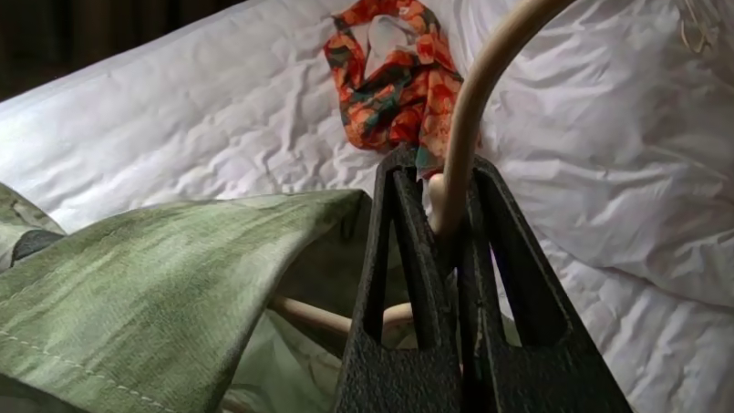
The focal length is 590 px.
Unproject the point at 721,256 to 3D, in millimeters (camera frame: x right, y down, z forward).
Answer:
(604, 85, 973)

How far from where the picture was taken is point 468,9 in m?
1.121

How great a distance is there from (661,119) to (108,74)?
3.032ft

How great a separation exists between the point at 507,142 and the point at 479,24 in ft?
0.804

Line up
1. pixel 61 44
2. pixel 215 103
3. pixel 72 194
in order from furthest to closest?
pixel 61 44 → pixel 215 103 → pixel 72 194

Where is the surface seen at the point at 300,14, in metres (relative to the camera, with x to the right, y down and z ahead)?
(-0.138, -0.401, 1.219)

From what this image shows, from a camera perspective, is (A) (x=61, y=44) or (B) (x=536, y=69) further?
(A) (x=61, y=44)

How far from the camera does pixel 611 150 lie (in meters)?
0.942

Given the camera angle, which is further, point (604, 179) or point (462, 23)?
point (462, 23)

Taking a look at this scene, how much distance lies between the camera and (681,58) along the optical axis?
927 millimetres

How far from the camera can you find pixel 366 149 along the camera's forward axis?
1.066m

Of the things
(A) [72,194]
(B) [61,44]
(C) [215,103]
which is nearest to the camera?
(A) [72,194]

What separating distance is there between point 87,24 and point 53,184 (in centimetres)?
101.6

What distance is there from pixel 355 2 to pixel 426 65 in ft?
1.097

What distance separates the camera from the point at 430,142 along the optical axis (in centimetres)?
100.7

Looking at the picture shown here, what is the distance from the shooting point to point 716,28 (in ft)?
3.310

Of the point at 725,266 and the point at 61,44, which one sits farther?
the point at 61,44

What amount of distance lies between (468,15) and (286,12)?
37.5cm

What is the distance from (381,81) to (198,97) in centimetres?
32.0

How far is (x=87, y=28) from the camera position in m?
1.698

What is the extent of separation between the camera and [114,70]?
1.019m

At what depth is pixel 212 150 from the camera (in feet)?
3.199

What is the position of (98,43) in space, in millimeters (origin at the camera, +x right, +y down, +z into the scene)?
(-777, -475, 1725)
